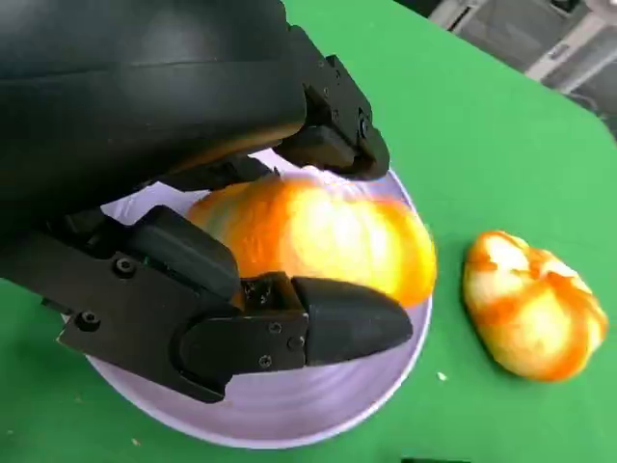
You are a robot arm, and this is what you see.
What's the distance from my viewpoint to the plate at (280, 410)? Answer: 16.6 cm
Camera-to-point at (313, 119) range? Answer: 12.2 cm
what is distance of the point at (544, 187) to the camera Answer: 38.9 cm
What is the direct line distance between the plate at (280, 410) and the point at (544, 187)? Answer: 35.9 cm
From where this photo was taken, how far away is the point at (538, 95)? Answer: 49.4 cm
